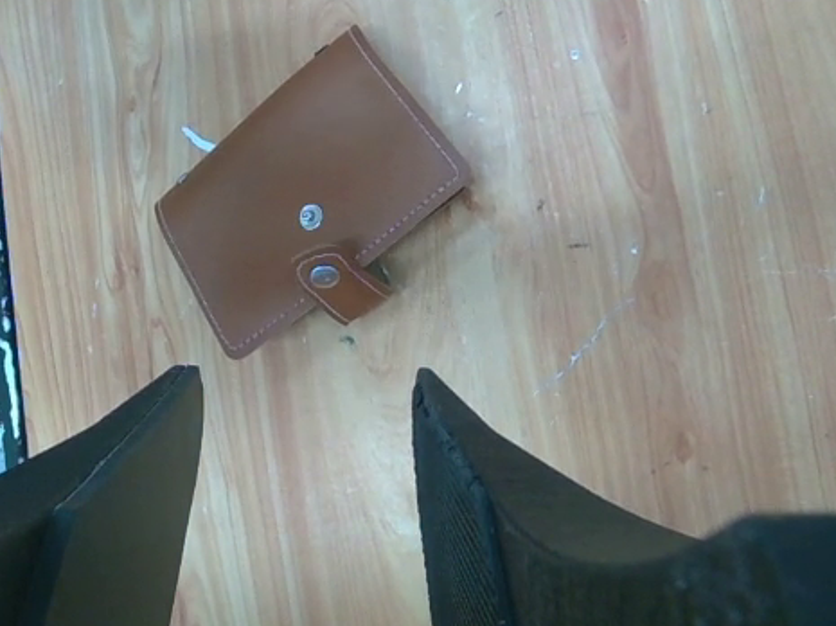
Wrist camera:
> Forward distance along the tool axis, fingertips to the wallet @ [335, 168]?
About 4.7 in.
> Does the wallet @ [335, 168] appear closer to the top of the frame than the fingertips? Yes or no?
Yes.
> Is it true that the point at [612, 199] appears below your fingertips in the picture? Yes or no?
No.
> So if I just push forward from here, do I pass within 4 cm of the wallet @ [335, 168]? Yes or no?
No
